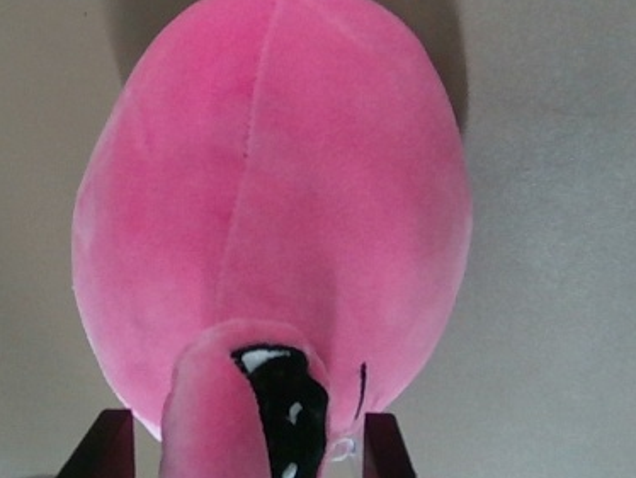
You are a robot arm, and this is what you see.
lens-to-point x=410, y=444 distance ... 39 cm
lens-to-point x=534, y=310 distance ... 31 cm
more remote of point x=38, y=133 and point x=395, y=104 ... Point x=38, y=133
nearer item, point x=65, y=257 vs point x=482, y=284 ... Point x=482, y=284
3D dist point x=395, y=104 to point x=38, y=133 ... 22 cm
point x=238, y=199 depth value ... 17 cm
